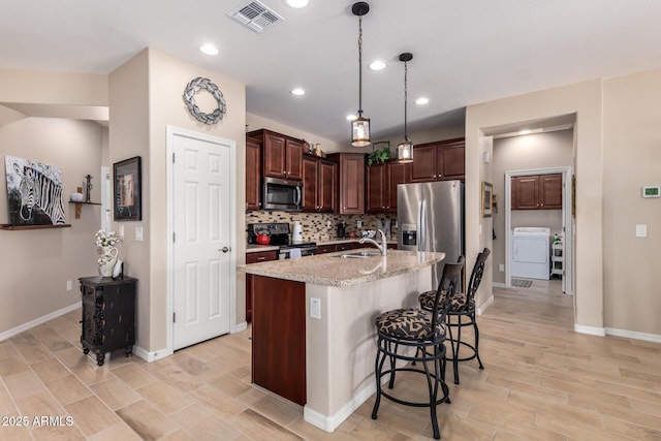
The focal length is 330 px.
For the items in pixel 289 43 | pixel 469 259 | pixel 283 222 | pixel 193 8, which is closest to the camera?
pixel 193 8

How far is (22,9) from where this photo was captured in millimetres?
2307

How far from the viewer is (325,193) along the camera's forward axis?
18.4 ft

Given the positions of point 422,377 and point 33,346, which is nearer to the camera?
point 422,377

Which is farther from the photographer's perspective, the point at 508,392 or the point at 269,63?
the point at 269,63

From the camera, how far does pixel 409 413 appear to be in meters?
2.11

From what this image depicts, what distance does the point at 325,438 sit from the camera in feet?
6.11

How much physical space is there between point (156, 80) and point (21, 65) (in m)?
1.51

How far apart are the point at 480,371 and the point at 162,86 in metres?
3.66

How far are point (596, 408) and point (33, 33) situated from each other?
495 cm

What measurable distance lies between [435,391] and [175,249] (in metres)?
2.45

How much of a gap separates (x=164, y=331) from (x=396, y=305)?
6.80 feet

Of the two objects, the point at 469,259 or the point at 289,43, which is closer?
the point at 289,43

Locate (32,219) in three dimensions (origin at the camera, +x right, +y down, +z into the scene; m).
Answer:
(-3.43, -0.01, 3.78)

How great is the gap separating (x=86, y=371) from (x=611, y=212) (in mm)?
5293

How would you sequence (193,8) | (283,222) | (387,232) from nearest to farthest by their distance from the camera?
(193,8)
(283,222)
(387,232)

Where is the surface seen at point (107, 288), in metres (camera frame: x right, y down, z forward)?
(-1.90, 0.58, 2.80)

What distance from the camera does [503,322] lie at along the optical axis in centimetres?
396

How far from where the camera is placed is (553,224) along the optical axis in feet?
22.7

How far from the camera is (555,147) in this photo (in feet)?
18.4

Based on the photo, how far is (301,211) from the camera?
5227 millimetres

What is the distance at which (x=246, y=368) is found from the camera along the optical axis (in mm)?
2725

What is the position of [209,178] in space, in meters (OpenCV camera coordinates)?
(-1.23, -0.43, 3.33)
